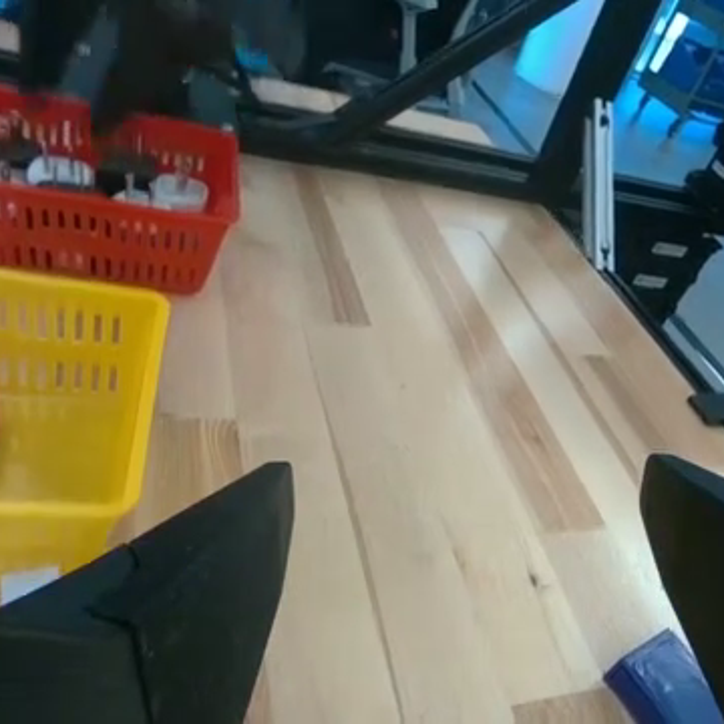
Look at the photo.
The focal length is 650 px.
Prompt: Which direction in the camera image, right or left, would you advise sending the gripper so it ends up farther from the blue block at (656, 680)?
(A) left (B) right
Response: A

Prompt: Fill the blank with right or left so the sentence is incorrect for the camera view: 'The gripper is not to the ___ of the blue block at (656, 680).'
(A) left (B) right
Response: A

